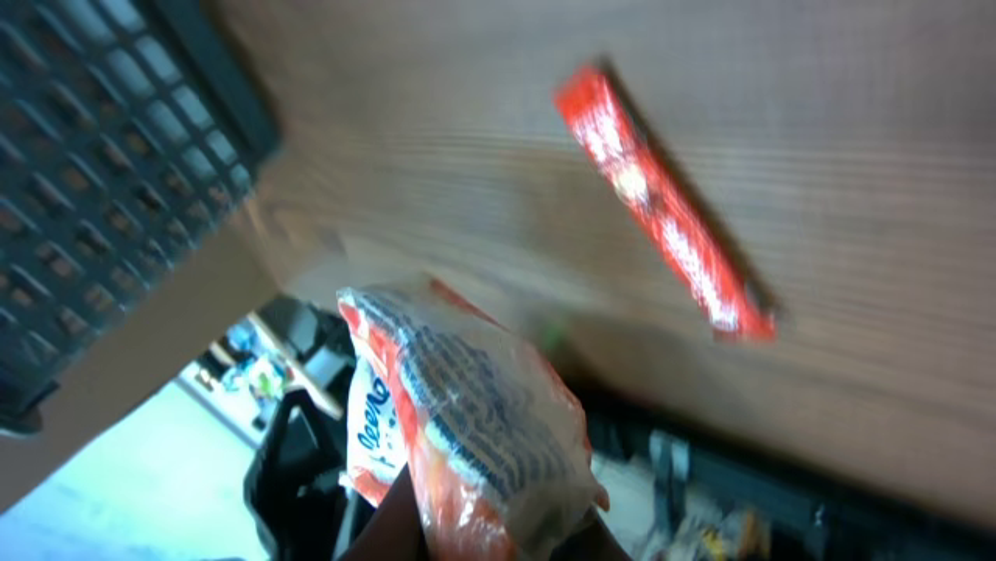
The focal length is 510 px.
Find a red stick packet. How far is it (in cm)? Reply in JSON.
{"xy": [593, 109], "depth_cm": 22.3}
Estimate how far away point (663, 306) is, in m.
0.294
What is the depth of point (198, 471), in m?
2.156
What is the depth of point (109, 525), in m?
1.957
